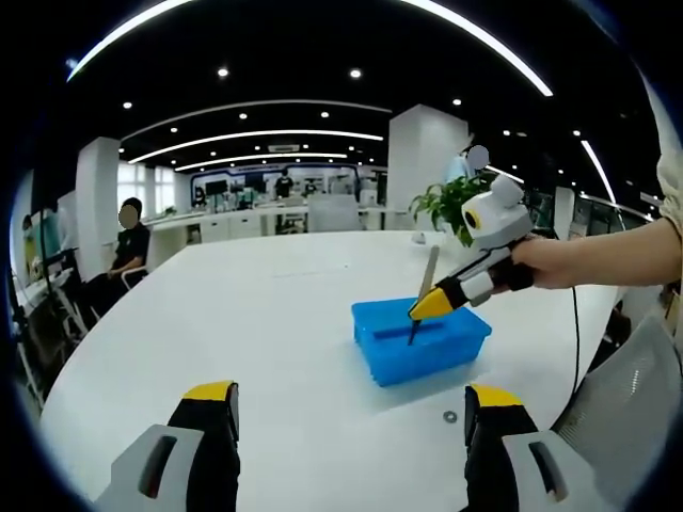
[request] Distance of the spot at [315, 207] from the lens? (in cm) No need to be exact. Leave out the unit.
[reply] 178
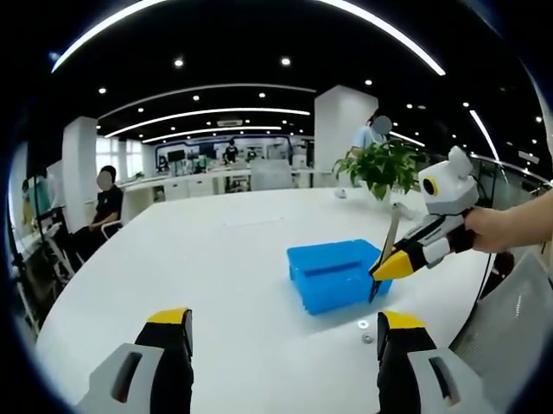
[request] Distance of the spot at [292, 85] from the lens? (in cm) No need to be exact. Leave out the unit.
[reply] 305
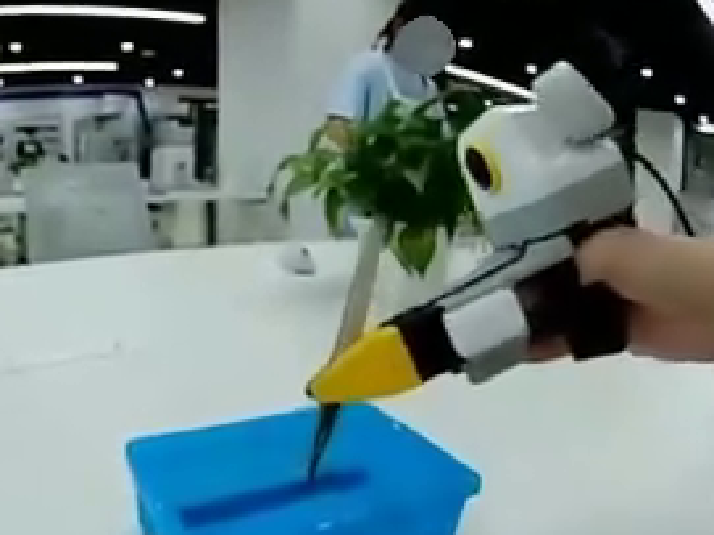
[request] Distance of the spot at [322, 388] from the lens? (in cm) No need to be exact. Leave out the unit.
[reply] 24
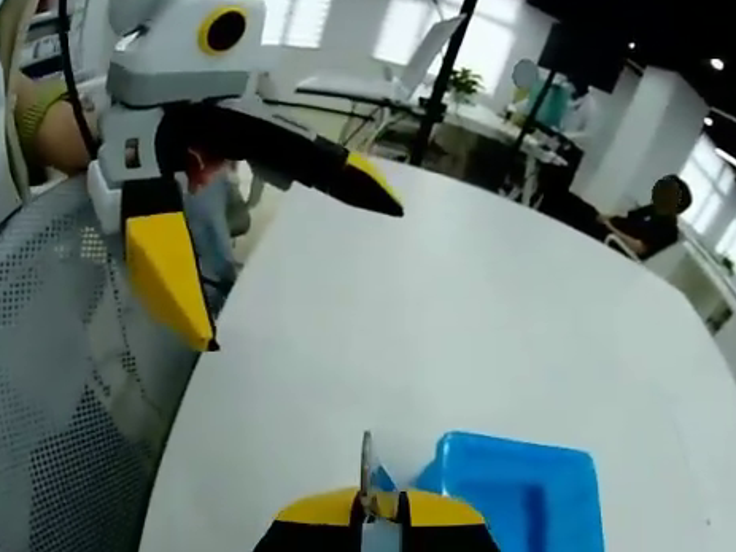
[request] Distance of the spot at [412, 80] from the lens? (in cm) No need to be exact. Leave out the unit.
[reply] 69
